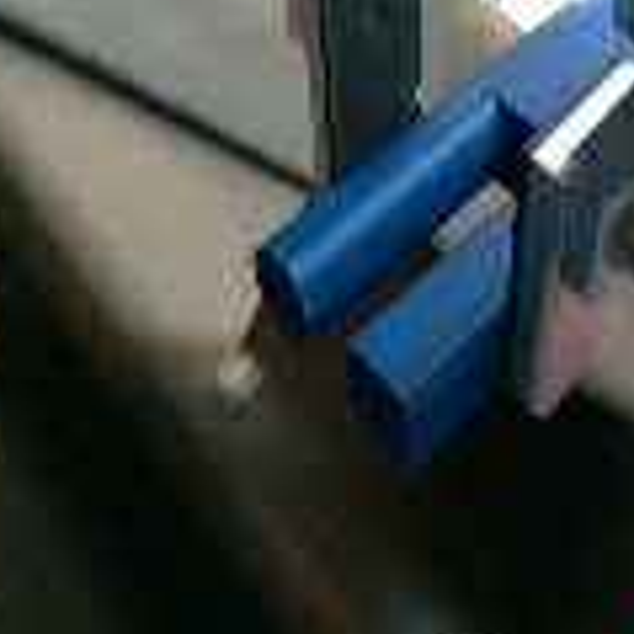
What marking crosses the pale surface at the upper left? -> A dark diagonal line crosses it.
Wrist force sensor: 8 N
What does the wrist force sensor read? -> The wrist force sensor reads 8 N.
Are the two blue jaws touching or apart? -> The two blue jaws are apart, with a gap between their tips.
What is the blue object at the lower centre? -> It is a blue, block-shaped piece that looks like a gripper jaw.
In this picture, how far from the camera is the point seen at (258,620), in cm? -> The depth is 10.2 cm.
